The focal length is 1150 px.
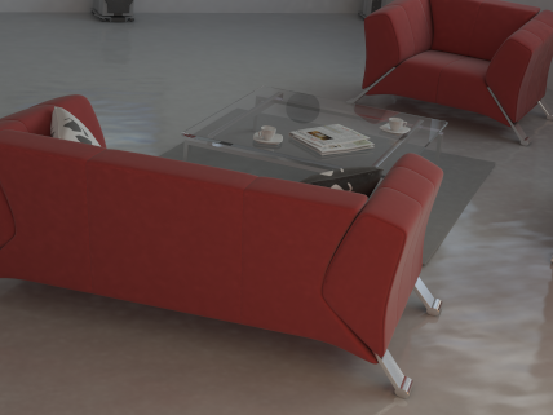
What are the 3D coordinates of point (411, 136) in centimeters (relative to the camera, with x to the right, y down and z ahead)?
(74, -39, 625)

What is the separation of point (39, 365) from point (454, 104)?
3.81 m

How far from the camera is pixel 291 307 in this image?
4261mm

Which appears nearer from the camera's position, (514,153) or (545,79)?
(514,153)

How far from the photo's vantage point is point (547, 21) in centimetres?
754

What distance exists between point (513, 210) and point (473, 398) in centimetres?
205

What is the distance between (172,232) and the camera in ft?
13.9

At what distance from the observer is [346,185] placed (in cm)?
437

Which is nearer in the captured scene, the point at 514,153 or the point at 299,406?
the point at 299,406

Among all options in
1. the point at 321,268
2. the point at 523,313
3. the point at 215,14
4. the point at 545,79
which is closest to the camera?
the point at 321,268

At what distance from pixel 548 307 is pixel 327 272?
4.55 ft

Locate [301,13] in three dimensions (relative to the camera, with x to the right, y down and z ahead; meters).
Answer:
(0.22, -1.76, 10.33)

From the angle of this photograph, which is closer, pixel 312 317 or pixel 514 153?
pixel 312 317

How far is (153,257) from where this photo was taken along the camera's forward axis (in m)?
4.34

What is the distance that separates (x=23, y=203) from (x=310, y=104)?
102 inches

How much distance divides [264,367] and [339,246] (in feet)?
2.04

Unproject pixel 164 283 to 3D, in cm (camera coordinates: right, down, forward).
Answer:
(-41, 28, 439)

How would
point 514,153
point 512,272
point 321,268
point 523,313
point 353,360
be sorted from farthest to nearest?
point 514,153, point 512,272, point 523,313, point 353,360, point 321,268

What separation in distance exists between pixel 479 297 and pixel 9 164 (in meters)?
2.11

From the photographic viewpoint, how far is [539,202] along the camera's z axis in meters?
6.30

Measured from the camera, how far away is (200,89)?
25.5 feet

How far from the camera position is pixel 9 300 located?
4.77 metres

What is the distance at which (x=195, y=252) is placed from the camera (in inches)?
168
